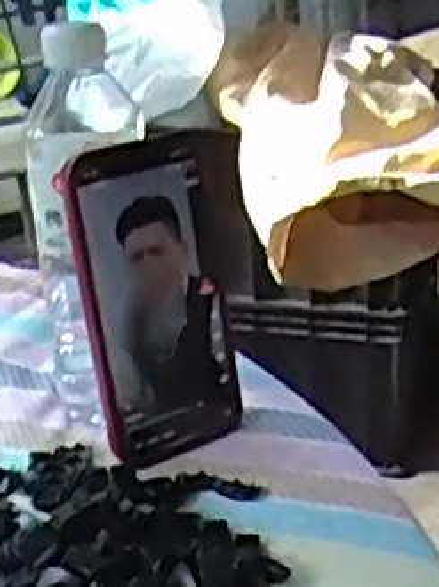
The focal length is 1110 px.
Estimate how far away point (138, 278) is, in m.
0.548
